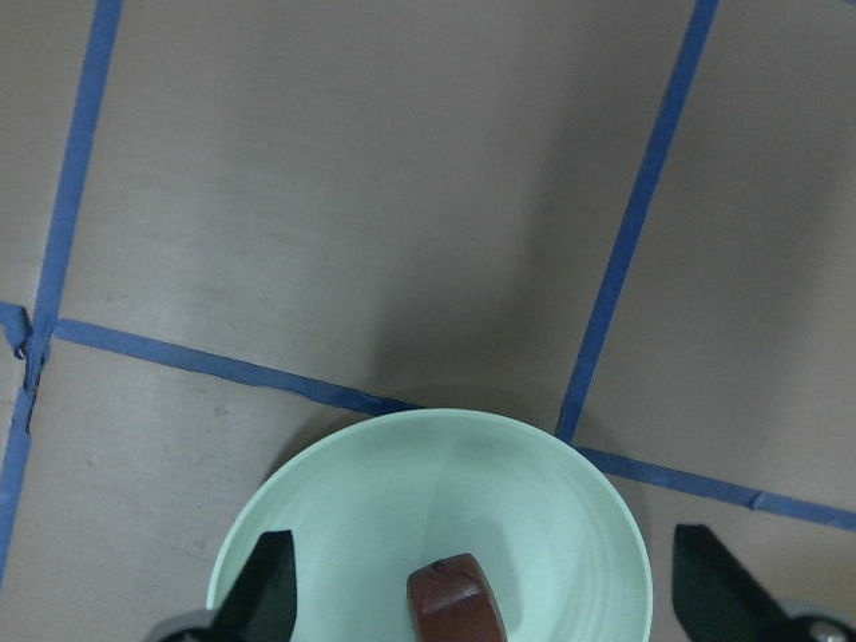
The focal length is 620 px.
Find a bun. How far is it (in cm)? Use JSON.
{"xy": [455, 606], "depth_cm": 25.3}
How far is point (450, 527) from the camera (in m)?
0.291
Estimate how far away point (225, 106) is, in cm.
26.0
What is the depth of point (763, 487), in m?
0.307
